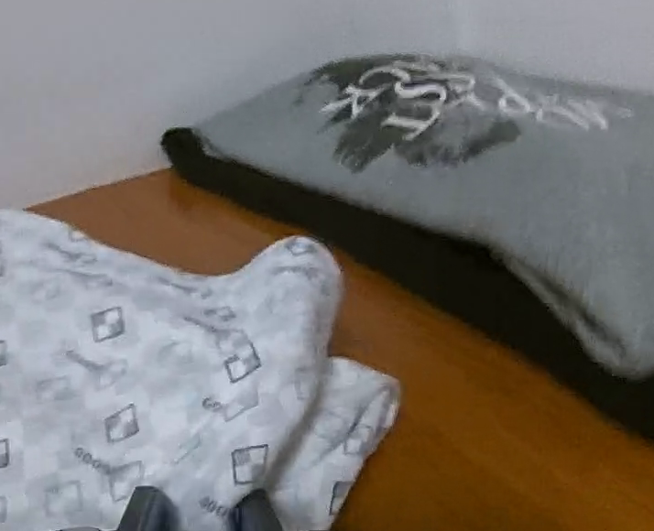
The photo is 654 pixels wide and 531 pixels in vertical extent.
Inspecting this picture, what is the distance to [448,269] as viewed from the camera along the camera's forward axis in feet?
0.889

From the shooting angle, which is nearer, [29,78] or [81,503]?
[81,503]

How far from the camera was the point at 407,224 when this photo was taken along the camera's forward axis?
0.964 ft

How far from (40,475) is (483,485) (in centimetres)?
12.8

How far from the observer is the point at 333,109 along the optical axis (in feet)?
1.353

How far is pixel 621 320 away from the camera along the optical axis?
20.7 centimetres

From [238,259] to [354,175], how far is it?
2.75 inches

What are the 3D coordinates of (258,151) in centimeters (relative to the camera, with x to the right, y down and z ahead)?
(-3.8, -6.6, 39.4)

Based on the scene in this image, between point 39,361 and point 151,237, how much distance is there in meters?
0.203

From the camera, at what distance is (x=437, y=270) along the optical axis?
27.7 centimetres

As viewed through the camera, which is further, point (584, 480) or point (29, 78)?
point (29, 78)

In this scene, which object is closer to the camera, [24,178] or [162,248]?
[162,248]

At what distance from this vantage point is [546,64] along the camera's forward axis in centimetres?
53.1

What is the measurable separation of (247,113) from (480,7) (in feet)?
0.843

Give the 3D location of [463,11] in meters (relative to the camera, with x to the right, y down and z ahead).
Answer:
(0.125, -0.225, 0.571)

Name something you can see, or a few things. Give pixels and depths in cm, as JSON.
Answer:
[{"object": "black garment", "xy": [646, 390], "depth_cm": 20.3}, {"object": "wooden table", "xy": [508, 465], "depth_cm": 20.4}]

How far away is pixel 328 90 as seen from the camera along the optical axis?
1.443 feet

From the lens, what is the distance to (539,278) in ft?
0.760
